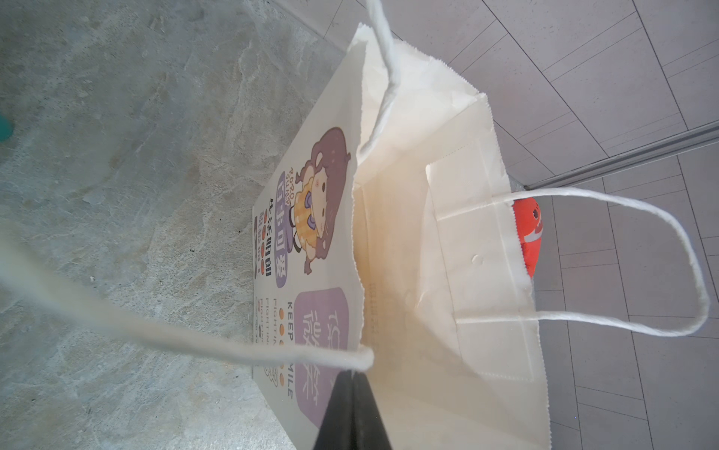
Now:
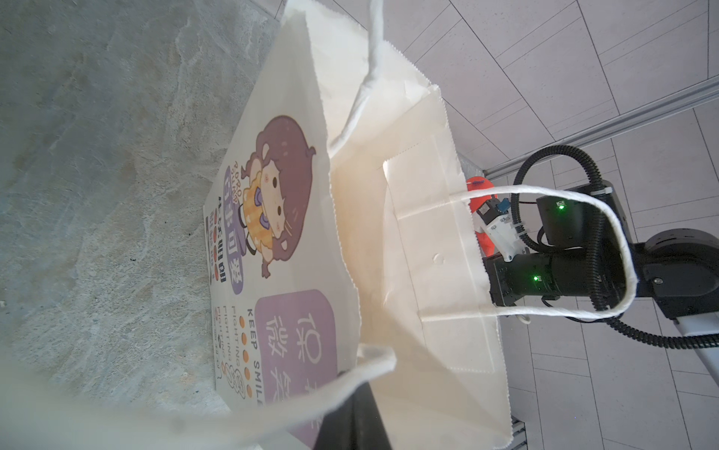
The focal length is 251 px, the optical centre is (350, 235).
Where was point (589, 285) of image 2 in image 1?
moved
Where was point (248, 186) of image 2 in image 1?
[300, 190]
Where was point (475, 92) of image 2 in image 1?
[518, 105]
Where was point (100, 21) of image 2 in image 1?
[181, 46]
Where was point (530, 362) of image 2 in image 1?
[572, 396]
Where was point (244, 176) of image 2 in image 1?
[298, 180]
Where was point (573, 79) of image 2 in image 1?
[631, 92]
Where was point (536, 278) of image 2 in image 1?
moved
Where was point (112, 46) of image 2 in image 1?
[188, 66]
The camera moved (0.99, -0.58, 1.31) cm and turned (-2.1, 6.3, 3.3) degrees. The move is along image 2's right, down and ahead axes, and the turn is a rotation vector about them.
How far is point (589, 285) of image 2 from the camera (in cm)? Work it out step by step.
Same point in image 1: it moved, so can't triangulate
Depth ≈ 27.6 cm
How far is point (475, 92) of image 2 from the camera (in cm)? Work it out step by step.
Same point in image 1: (518, 105)
Lens distortion: small, but non-square pixels can throw off triangulation
Depth ≈ 62.3 cm
